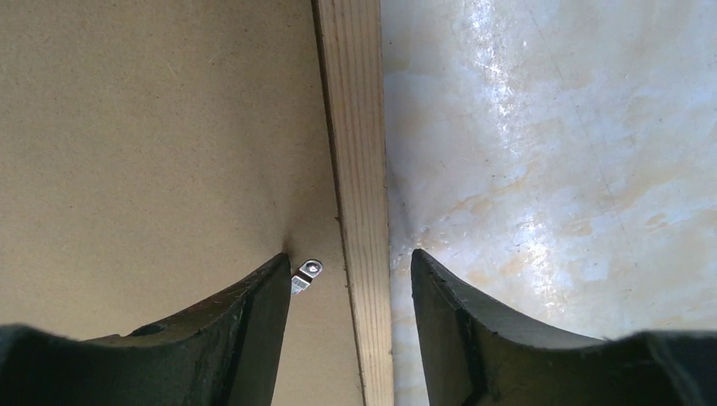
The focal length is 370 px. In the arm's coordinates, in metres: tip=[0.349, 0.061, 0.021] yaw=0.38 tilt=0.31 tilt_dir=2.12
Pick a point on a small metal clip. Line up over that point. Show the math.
Small metal clip: at (309, 270)
Spot straight below the gripper: (350, 246)
Gap right in the image ≈ -0.018 m
Gap up in the image ≈ -0.013 m
Image right, in the arm's axes = (cos(yaw), sin(yaw)) = (cos(0.38), sin(0.38)) = (0.929, 0.371)
Image up, in the arm's axes = (-sin(yaw), cos(yaw)) = (-0.371, 0.929)
Move = gap right × image right + gap up × image up = -0.018 × (0.929, 0.371) + (-0.013) × (-0.371, 0.929) = (-0.012, -0.019) m
Goal = tip + move = (0.349, 0.061) + (-0.012, -0.019) = (0.337, 0.042) m
Distance to move = √((-0.012)² + (-0.019)²) = 0.022 m
Lined up to begin with (within 0.02 m)? 0.022 ≥ 0.02, so no
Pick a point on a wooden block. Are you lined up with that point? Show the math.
Wooden block: at (349, 19)
Spot straight below the gripper: (350, 246)
Gap right in the image ≈ 0.000 m
Gap up in the image ≈ 0.086 m
Image right, in the arm's axes = (cos(yaw), sin(yaw)) = (cos(0.38), sin(0.38)) = (0.929, 0.371)
Image up, in the arm's axes = (-sin(yaw), cos(yaw)) = (-0.371, 0.929)
Move = gap right × image right + gap up × image up = 0.000 × (0.929, 0.371) + 0.086 × (-0.371, 0.929) = (-0.032, 0.080) m
Goal = tip + move = (0.349, 0.061) + (-0.032, 0.080) = (0.317, 0.141) m
Distance to move = √((-0.032)² + 0.080²) = 0.086 m
Lined up (within 0.02 m)? 0.086 ≥ 0.02, so no
